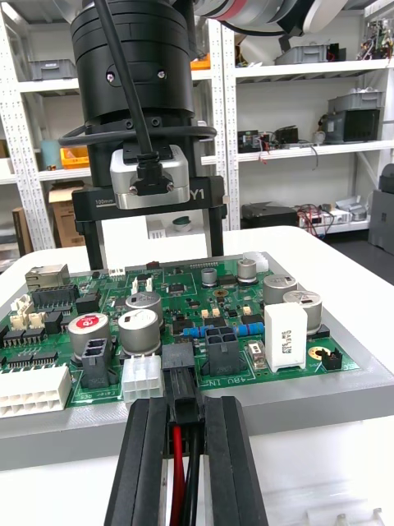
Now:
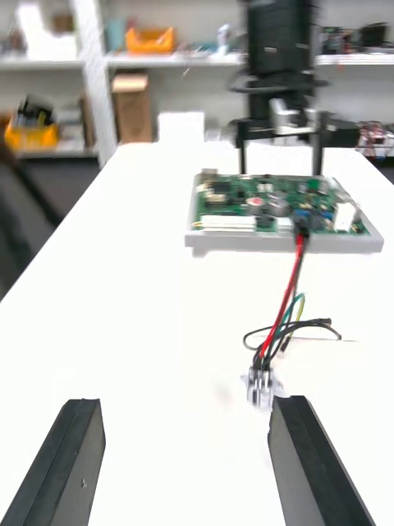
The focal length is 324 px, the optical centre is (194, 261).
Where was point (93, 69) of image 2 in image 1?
[27, 187]
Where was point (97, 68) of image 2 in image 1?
[31, 186]
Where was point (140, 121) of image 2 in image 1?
hidden
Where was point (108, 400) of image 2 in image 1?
out of view
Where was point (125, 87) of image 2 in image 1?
[60, 200]
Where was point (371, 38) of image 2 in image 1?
[286, 137]
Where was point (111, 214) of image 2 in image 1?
out of view
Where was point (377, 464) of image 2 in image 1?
out of view
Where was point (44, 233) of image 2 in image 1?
out of view
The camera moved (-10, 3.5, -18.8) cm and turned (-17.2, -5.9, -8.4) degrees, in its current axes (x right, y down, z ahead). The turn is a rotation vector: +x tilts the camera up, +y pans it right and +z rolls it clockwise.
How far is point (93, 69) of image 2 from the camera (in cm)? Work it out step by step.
Match in image 1: (27, 187)
Lens distortion: small
Without the rotation = (27, 187) rotated by (17.2, 5.9, 8.4) degrees = (69, 56)
Disparity in x = 69 − 93 = -24 px
Pixels from centre = 69 − 194 = -125 px
Depth = (focal length × move right − pixels from centre × move ahead) / disparity = (324 × (-10) − (-125) × (-18.8)) / (-24) = (-3240 − 2350) / (-24) = -5590 / (-24) = 232.9 cm
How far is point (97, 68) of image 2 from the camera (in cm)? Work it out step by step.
Match in image 1: (31, 186)
Lens distortion: small
Without the rotation = (31, 186) rotated by (17.2, 5.9, 8.4) degrees = (73, 55)
Disparity in x = 73 − 97 = -24 px
Pixels from centre = 73 − 194 = -121 px
Depth = (focal length × move right − pixels from centre × move ahead) / disparity = (324 × (-10) − (-121) × (-18.8)) / (-24) = (-3240 − 2274.8) / (-24) = -5514.8 / (-24) = 229.8 cm
